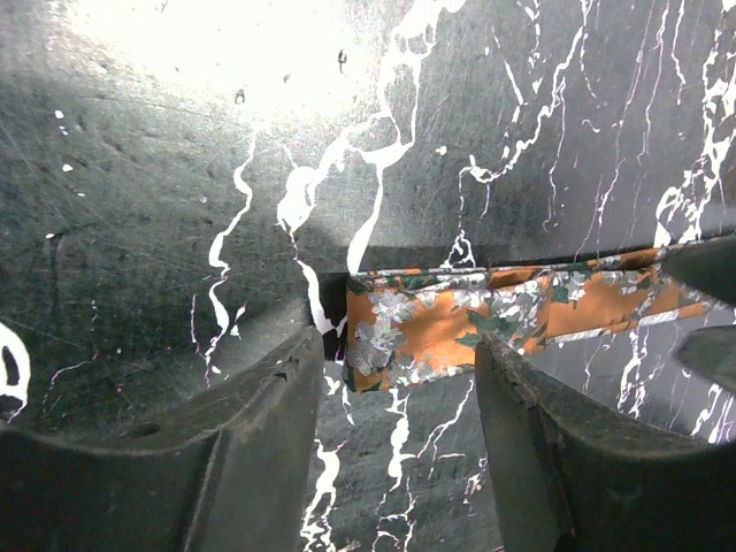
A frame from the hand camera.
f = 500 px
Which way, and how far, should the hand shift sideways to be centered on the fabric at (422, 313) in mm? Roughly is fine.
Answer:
right by 8 mm
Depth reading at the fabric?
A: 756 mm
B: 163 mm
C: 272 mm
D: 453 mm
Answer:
B
